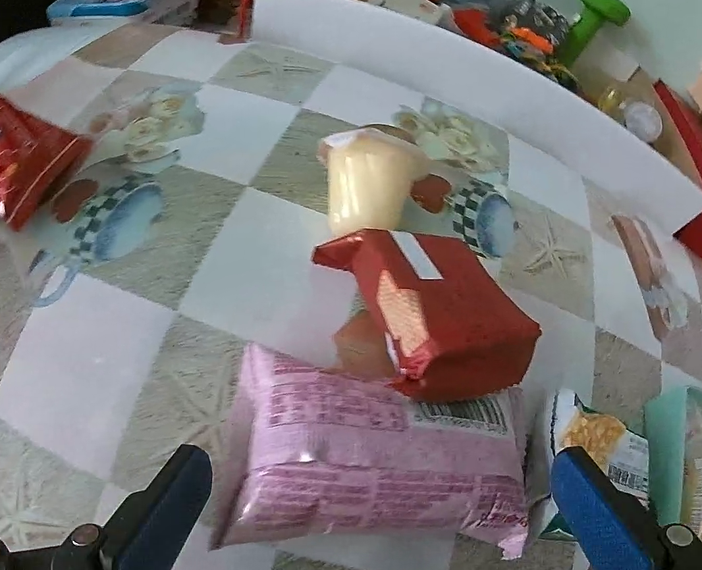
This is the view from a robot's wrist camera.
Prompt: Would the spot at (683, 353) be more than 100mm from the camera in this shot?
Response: Yes

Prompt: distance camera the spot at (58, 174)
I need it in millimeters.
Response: 159mm

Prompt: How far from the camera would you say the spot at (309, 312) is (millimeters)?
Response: 152mm

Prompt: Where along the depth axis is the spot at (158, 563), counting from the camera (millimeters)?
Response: 65mm

